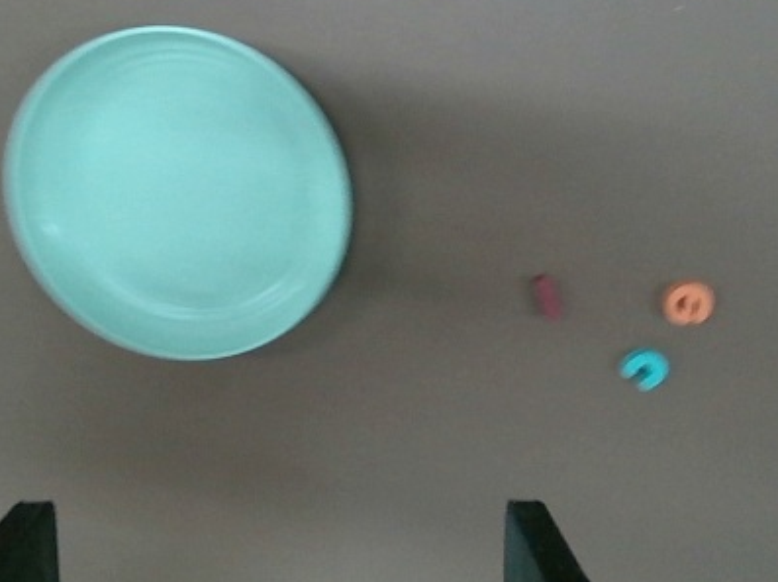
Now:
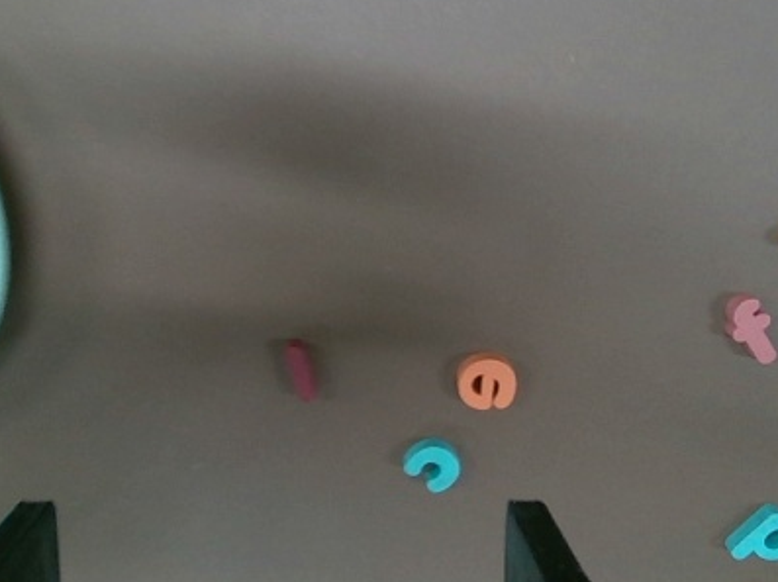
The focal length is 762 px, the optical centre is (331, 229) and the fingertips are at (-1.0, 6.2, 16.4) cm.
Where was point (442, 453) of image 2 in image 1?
[651, 359]
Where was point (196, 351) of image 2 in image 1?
[469, 287]
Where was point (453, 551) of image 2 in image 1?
[658, 438]
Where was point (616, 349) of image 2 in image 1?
out of view
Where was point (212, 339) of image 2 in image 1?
[481, 278]
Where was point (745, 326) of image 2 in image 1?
out of view
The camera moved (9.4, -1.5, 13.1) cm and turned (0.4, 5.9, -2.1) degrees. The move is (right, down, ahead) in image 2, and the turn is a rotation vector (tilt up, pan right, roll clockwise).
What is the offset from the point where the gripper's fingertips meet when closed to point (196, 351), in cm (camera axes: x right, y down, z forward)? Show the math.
Same point in image 1: (469, 287)
Lens distortion: small
Without the rotation = (469, 287) rotated by (-0.4, -5.9, 2.1) degrees = (387, 295)
Shift in x = 387 - 196 = 191 px
Pixels from centre = 387 - 331 = 56 px
Depth = (focal length * move right - pixels from centre * move ahead) / shift = (762 * 9.4 - 56 * 13.1) / 191 = (7162.8 - 733.6) / 191 = 6429.2 / 191 = 33.7 cm
Right of the camera = (x - centre x) * depth / focal length = (196 - 331) * 33.7 / 762 = -6.0 cm
Down from the camera = (y - centre y) * depth / focal length = (351 - 229) * 33.7 / 762 = 5.4 cm
Offset = (right, down, depth) - fingertips = (-6.0, 5.4, 33.7) - (-1.0, 6.2, 16.4) = (-5.0, -0.8, 17.3) cm
Would closing now pinch that exact spot? no
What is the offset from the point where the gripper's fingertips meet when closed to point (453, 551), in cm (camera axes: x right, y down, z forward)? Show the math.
Same point in image 1: (658, 438)
Lens distortion: small
Without the rotation = (658, 438) rotated by (-0.4, -5.9, 2.1) degrees = (562, 446)
Shift in x = 562 - 453 = 109 px
Pixels from centre = 562 - 331 = 231 px
Depth = (focal length * move right - pixels from centre * move ahead) / shift = (762 * 9.4 - 231 * 13.1) / 109 = (7162.8 - 3026.1) / 109 = 4136.7 / 109 = 38.0 cm
Right of the camera = (x - centre x) * depth / focal length = (453 - 331) * 38.0 / 762 = 6.1 cm
Down from the camera = (y - centre y) * depth / focal length = (551 - 229) * 38.0 / 762 = 16.1 cm
Offset = (right, down, depth) - fingertips = (6.1, 16.1, 38.0) - (-1.0, 6.2, 16.4) = (7.1, 9.9, 21.6) cm
Would closing now pinch that exact spot? no
